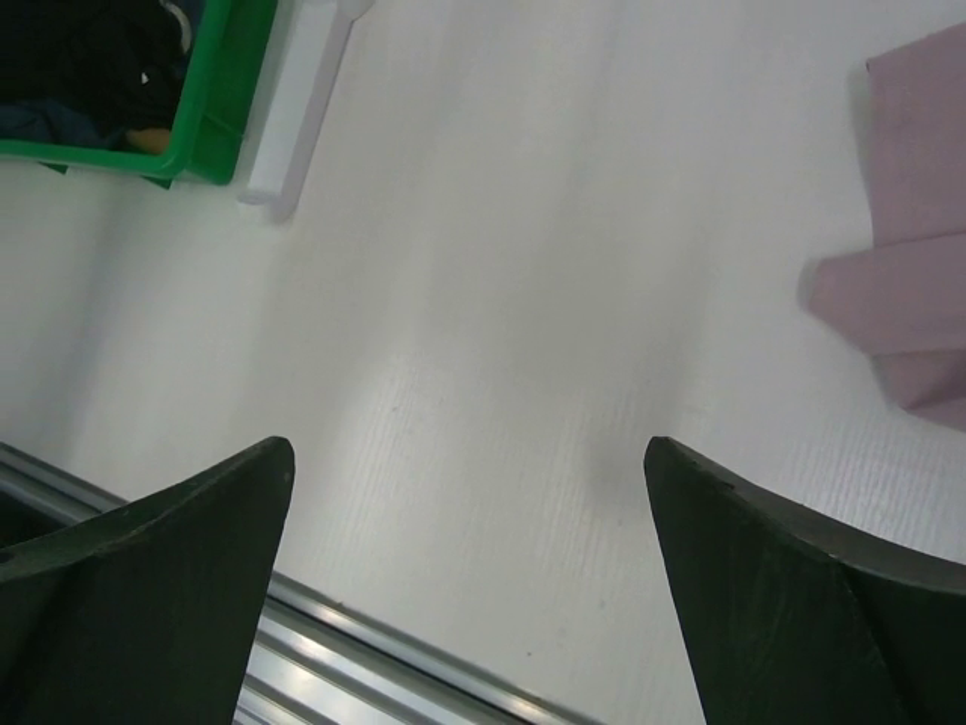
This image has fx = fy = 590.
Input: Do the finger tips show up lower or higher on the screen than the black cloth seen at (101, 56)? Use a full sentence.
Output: In the 2D image, the finger tips appear lower than the black cloth seen at (101, 56).
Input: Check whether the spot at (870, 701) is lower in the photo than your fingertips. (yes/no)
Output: Yes.
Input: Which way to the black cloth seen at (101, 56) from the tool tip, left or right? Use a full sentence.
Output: To reach the black cloth seen at (101, 56), the hand has to go left.
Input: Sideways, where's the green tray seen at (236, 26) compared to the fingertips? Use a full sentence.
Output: I need to move sideways to line up with the green tray seen at (236, 26), and the move is 16.7 cm left.
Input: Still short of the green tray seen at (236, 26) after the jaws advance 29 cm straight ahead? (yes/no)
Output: Yes
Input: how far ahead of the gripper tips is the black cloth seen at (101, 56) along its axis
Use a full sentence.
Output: To be level with the black cloth seen at (101, 56), the gripper must still advance 35.7 cm.
